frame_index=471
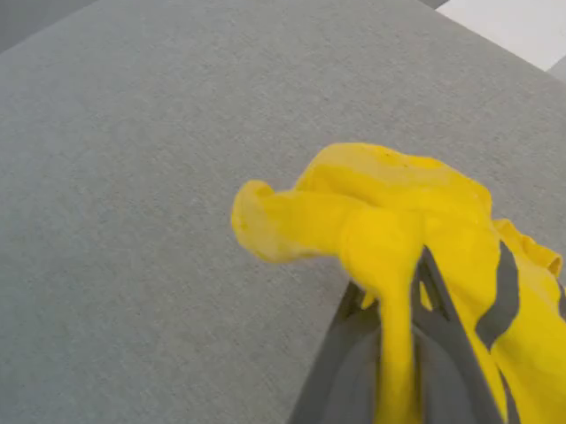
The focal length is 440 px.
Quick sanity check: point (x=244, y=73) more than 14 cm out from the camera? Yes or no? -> yes
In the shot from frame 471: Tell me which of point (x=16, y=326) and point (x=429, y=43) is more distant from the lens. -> point (x=429, y=43)
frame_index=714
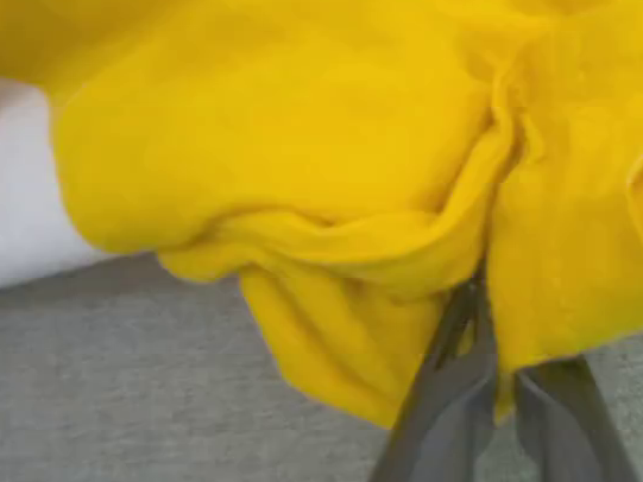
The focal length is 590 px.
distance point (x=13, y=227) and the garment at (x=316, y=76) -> approximately 6.1 cm
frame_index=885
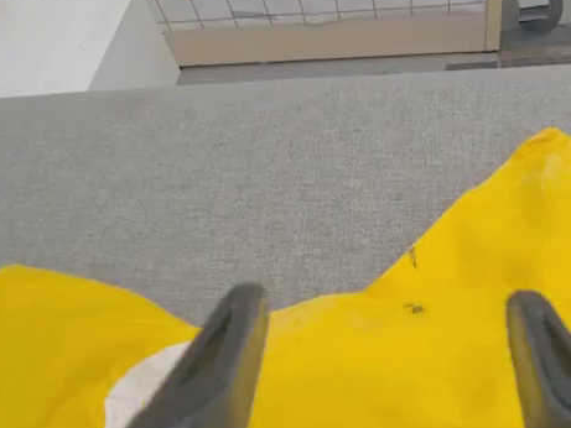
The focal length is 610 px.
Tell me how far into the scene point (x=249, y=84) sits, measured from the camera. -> approximately 34.8 cm
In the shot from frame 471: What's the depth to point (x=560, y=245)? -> approximately 22.2 cm
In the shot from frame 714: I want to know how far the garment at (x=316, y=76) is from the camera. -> approximately 9.9 cm
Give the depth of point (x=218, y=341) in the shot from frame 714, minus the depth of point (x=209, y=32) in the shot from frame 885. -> -76.6 cm
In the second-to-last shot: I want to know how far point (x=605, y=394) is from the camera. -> approximately 9.2 cm
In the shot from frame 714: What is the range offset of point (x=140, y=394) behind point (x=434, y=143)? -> approximately 3.4 cm
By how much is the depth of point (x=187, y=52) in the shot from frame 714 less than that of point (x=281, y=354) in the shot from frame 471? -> 12.1 cm
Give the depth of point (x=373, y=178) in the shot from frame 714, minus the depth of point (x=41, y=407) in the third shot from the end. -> -16.2 cm
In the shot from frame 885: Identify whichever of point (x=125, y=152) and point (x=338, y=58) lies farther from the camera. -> point (x=338, y=58)
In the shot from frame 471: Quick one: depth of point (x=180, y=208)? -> approximately 29.3 cm
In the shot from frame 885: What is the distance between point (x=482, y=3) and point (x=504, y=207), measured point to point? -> approximately 63.1 cm
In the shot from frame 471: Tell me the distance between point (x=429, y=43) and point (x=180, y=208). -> approximately 22.8 cm
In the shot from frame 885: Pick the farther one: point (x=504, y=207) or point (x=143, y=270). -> point (x=143, y=270)
